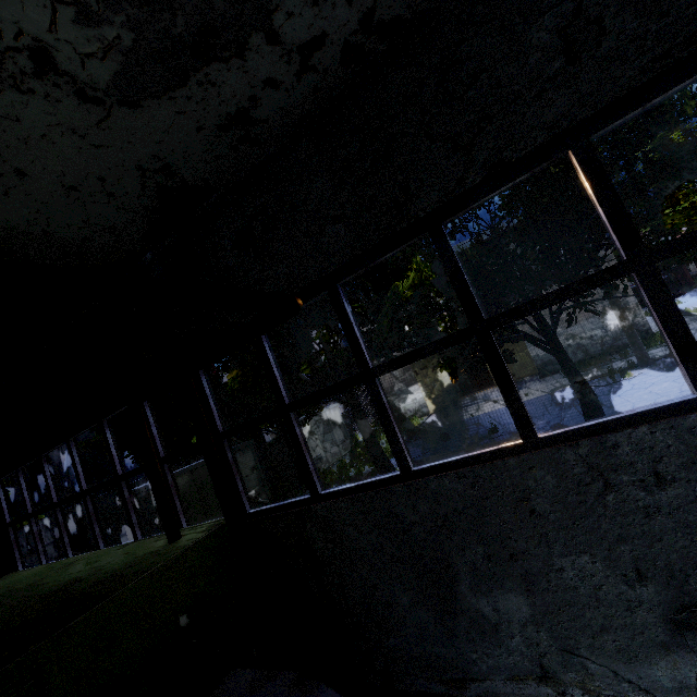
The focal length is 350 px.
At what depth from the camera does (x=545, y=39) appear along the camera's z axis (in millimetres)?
2955

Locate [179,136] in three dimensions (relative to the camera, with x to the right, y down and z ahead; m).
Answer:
(-1.80, -2.25, 3.70)

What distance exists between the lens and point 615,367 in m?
17.8

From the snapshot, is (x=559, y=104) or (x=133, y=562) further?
(x=133, y=562)

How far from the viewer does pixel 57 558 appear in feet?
41.7

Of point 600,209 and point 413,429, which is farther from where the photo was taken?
point 413,429

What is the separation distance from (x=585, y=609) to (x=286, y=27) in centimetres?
579

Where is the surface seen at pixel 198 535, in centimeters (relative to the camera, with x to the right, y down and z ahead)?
(-146, 182, 339)

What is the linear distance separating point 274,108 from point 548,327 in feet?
24.9

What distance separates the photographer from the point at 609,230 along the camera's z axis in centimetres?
293

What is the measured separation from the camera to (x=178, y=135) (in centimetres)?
368

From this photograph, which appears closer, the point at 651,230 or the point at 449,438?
the point at 651,230

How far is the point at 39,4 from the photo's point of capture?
2344 millimetres

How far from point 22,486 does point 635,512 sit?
1135 centimetres

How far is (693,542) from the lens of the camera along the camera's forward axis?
2738 mm

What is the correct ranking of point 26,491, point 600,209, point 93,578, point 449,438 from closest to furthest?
point 600,209 → point 93,578 → point 26,491 → point 449,438

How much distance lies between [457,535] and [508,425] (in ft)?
42.6

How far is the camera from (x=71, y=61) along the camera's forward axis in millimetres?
2709

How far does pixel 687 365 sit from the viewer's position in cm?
271

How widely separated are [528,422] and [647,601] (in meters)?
1.67

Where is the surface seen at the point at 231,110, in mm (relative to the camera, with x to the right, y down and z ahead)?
(-1223, -2486, 3641)

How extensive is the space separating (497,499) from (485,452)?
45 cm

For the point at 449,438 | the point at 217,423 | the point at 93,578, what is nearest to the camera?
the point at 93,578
